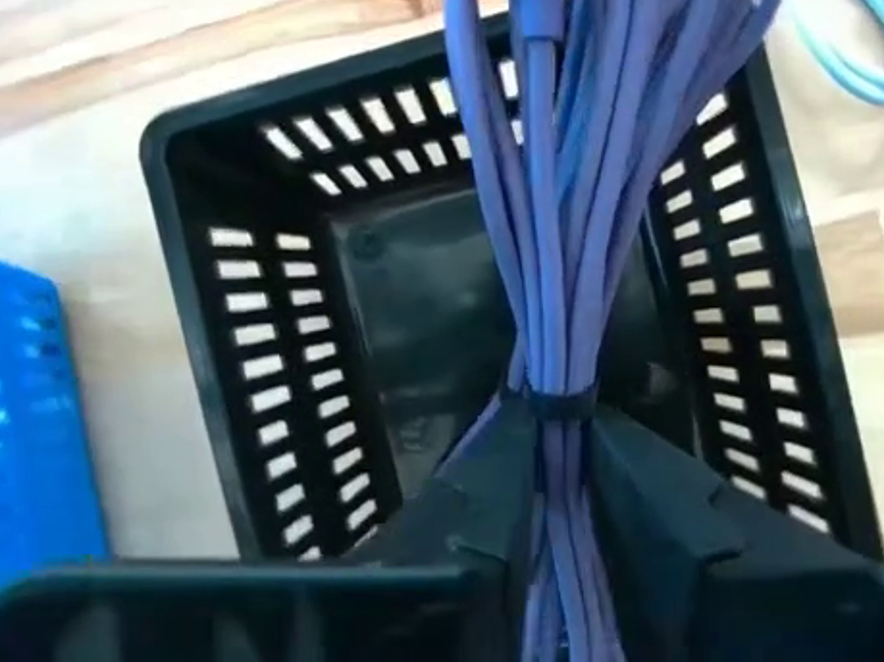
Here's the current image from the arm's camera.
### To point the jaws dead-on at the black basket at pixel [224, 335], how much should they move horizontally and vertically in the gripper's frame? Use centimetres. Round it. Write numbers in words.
Left six centimetres; up one centimetre.

